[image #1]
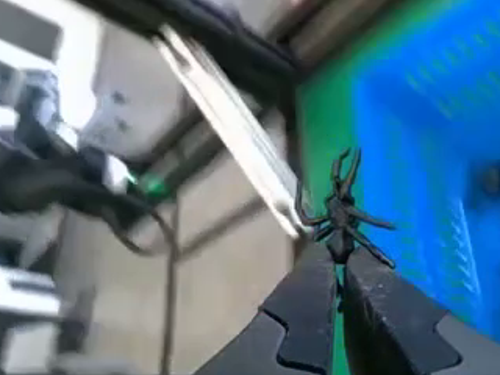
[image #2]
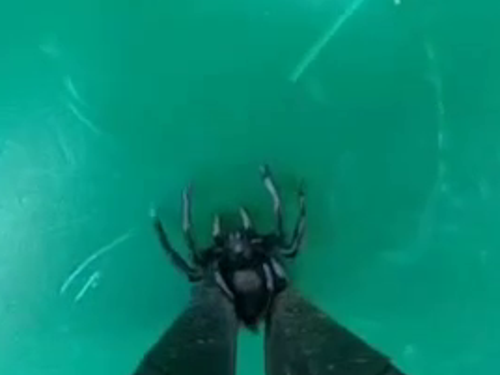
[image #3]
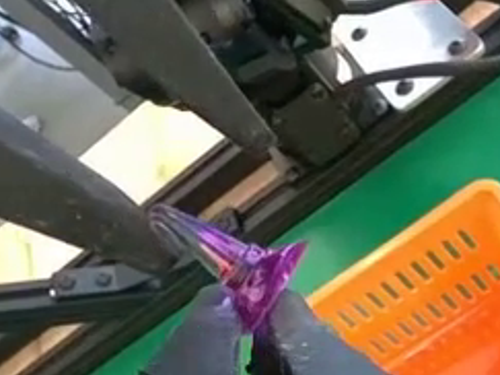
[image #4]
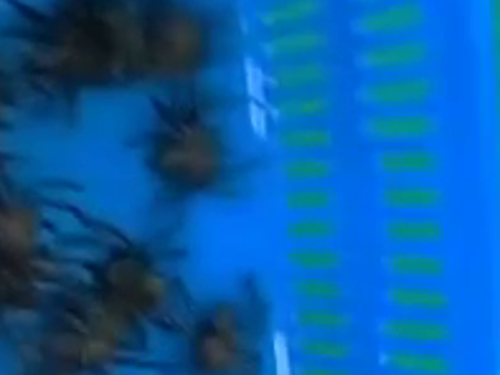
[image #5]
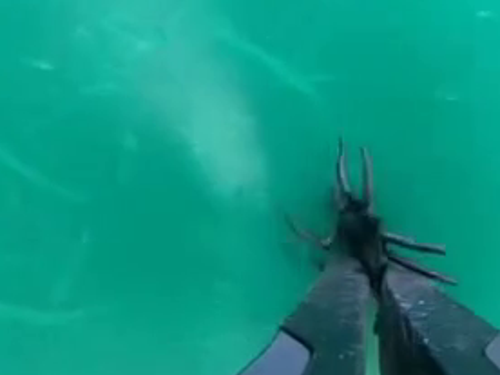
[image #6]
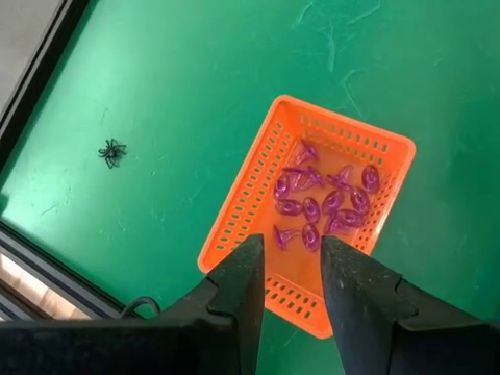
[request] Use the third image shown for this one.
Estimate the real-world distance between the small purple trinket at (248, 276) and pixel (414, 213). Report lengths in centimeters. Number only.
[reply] 23.8
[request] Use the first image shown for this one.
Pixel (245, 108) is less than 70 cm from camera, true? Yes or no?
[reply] yes
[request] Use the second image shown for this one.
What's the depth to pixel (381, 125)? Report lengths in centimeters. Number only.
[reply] 8.8
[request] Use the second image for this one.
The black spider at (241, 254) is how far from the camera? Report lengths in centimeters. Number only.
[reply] 9.6
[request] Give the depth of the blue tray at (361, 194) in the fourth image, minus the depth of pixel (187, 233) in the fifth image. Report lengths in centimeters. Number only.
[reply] 6.8
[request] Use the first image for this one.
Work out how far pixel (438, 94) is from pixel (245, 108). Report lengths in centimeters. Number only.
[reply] 14.1
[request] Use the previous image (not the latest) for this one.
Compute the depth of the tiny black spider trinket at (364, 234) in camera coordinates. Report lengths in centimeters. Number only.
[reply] 10.9
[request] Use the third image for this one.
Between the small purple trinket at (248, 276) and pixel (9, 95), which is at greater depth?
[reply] pixel (9, 95)
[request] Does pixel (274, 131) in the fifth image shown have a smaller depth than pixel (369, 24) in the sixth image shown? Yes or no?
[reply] yes
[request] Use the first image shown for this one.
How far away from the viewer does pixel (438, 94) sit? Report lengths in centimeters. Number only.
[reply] 23.0
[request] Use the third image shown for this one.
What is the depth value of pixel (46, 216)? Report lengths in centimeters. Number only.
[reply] 9.4
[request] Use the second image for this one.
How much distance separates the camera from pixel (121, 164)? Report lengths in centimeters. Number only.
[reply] 8.5
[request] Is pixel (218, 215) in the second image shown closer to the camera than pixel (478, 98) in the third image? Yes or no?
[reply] yes
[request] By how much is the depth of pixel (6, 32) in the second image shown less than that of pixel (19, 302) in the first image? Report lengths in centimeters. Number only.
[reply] 337.7
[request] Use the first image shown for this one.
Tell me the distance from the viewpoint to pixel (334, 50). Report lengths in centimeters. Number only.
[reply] 34.9
